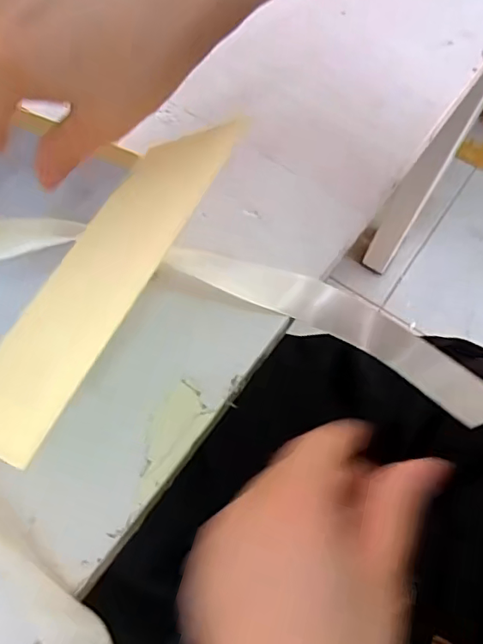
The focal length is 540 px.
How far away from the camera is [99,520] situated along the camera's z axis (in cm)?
25.6

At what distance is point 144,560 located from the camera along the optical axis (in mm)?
354

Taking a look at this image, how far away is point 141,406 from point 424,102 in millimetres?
282

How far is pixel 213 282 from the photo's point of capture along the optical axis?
0.29 metres

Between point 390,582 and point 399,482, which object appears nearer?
point 390,582

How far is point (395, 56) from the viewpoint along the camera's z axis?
383mm

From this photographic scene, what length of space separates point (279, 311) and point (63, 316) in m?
0.12

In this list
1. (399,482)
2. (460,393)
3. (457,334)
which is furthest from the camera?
(457,334)

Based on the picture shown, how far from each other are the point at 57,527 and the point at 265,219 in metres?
0.20

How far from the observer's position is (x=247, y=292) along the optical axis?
0.978 feet

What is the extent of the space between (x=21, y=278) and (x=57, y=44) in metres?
0.14

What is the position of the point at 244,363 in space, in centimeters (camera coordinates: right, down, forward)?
(0.1, 2.1, 28.8)

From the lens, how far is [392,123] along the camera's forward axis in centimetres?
36.5

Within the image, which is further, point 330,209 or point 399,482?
point 330,209

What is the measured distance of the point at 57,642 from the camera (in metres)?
0.23

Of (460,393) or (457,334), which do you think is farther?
(457,334)

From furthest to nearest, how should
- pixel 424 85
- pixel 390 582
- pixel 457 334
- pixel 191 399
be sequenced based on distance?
pixel 457 334, pixel 424 85, pixel 191 399, pixel 390 582

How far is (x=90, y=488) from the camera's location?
10.34 inches

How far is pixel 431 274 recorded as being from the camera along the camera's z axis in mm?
1193

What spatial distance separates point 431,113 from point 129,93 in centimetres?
24.1

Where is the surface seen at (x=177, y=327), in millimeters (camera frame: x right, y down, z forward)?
(-35, 2, 292)

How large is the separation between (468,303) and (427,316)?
3.64 inches

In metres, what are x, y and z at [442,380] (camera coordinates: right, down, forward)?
(0.119, 0.034, 0.328)
